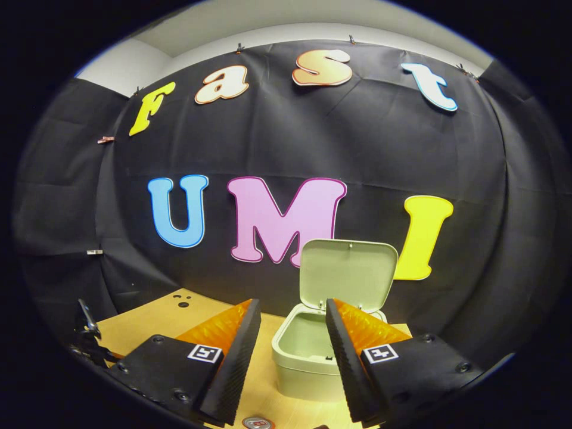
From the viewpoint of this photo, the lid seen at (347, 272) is 34 centimetres away.
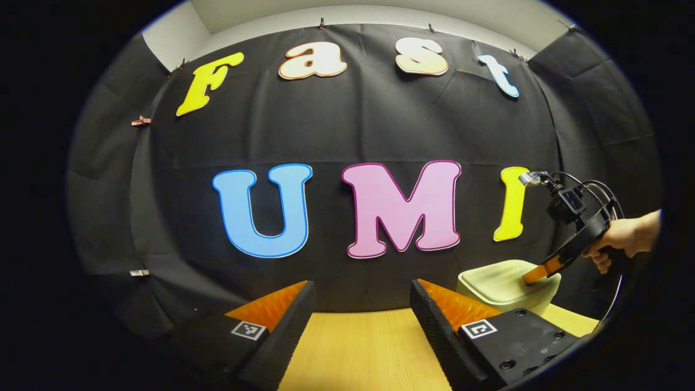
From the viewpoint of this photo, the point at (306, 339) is 45 centimetres away.
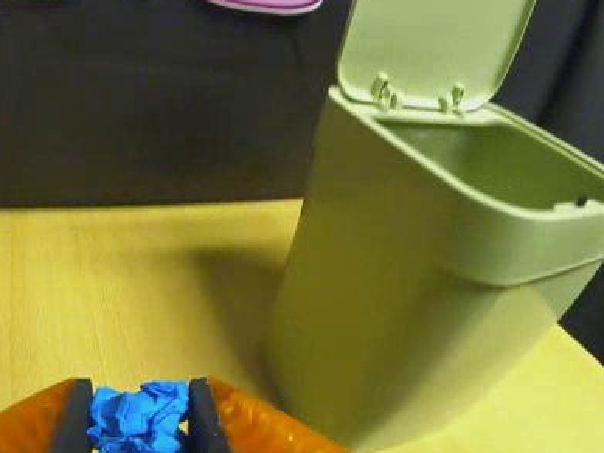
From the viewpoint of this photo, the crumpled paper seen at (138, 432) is 12 centimetres away.
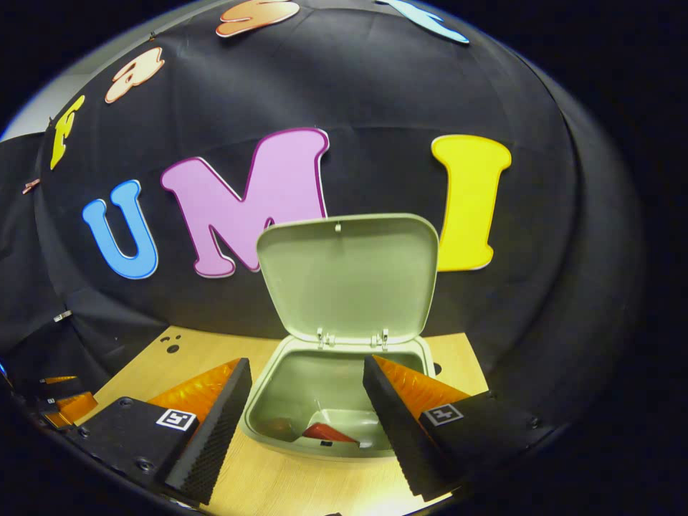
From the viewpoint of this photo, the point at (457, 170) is 32 centimetres away.
